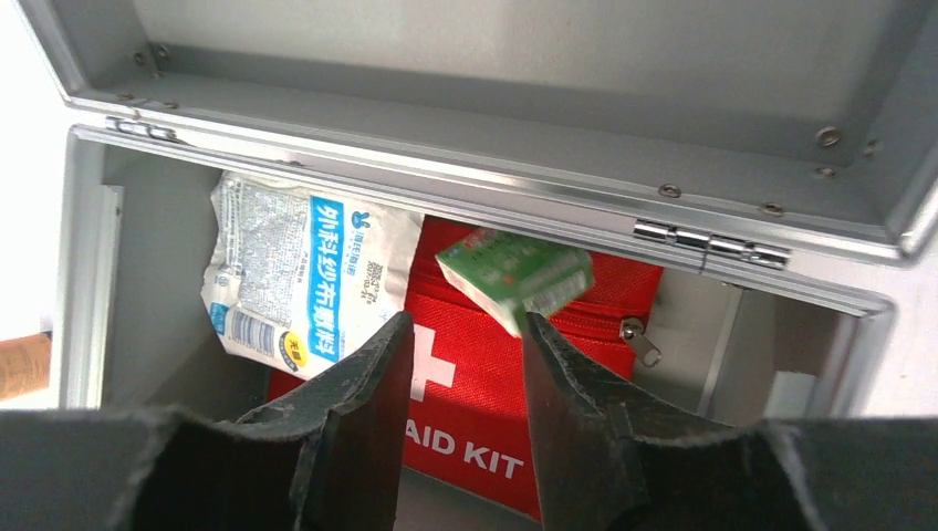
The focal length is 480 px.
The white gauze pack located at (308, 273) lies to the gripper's left.
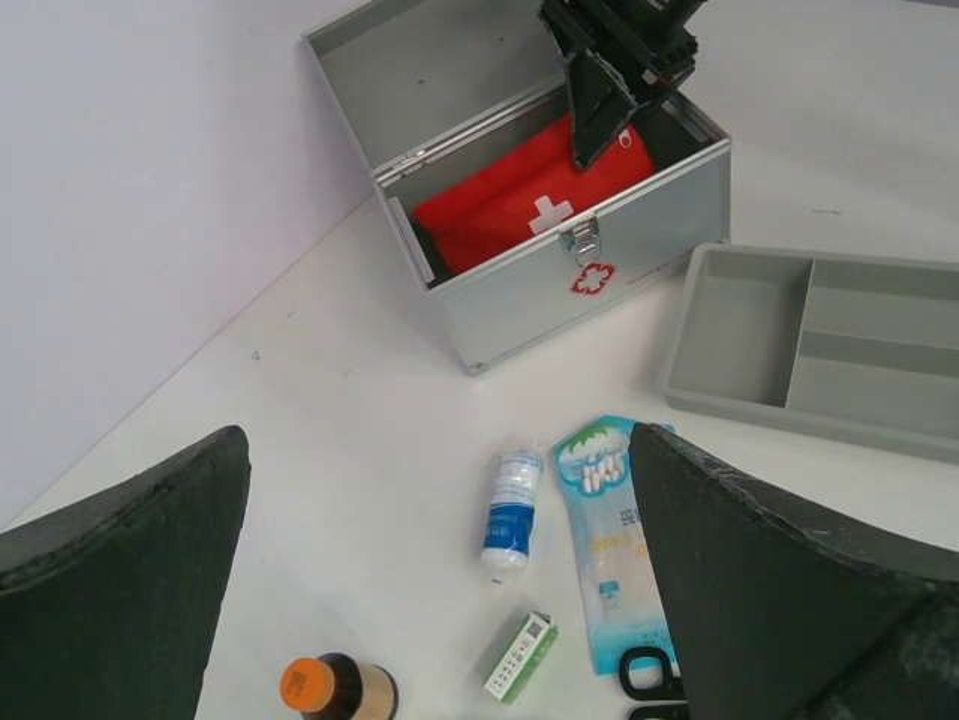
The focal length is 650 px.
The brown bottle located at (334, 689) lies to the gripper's left.
